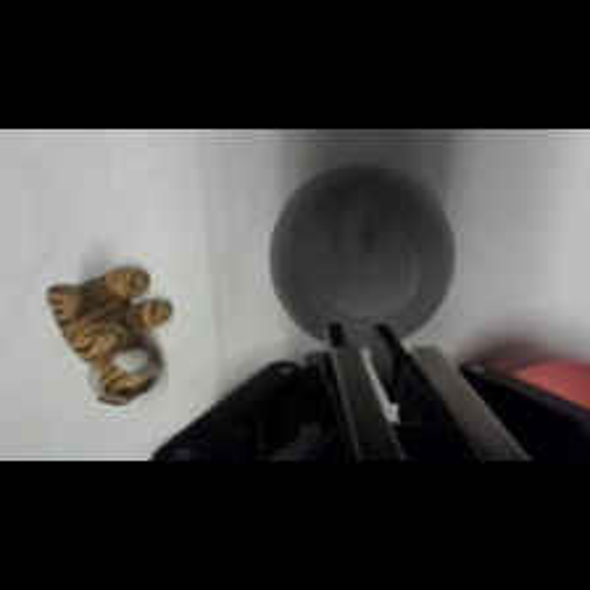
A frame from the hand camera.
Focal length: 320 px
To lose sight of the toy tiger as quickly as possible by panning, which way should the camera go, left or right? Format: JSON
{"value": "right"}
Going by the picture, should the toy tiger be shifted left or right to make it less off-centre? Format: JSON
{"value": "right"}
